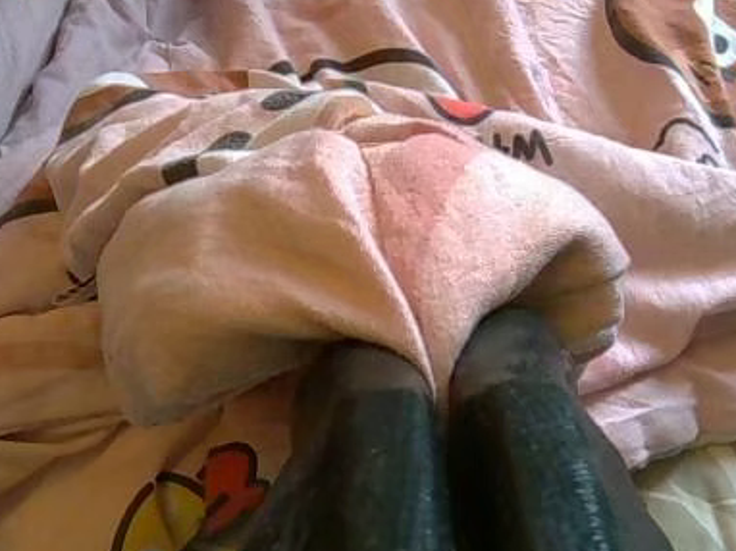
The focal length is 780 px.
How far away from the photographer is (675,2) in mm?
551

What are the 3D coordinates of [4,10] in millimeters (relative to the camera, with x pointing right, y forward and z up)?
(-204, 449, 148)

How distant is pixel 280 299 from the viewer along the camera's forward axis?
8.5 centimetres

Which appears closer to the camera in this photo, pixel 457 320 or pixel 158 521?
pixel 457 320

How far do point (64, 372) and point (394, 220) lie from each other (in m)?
0.259

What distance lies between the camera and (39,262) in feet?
1.093

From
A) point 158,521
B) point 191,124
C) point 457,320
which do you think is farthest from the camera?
point 158,521

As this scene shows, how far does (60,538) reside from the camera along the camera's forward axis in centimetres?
27.7

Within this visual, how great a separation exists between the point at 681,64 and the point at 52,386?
0.424 metres

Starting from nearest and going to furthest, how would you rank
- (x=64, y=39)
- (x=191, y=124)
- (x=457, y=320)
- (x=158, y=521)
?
1. (x=457, y=320)
2. (x=191, y=124)
3. (x=158, y=521)
4. (x=64, y=39)

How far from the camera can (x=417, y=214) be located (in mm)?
90

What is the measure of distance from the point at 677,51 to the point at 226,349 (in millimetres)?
500

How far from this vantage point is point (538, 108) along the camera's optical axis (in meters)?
0.452

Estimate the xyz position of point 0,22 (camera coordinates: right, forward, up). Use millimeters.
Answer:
(-204, 444, 140)

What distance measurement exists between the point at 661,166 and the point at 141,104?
24.2cm

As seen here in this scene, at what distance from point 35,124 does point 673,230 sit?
0.329 meters

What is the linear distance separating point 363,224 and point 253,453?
9.28 inches

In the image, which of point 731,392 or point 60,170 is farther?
point 731,392

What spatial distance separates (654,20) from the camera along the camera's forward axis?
532 mm

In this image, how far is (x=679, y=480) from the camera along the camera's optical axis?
0.351 m

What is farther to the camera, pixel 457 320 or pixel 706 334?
pixel 706 334

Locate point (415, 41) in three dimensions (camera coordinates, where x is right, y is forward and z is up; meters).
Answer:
(0.029, 0.487, 0.145)

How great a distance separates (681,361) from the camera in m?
0.364
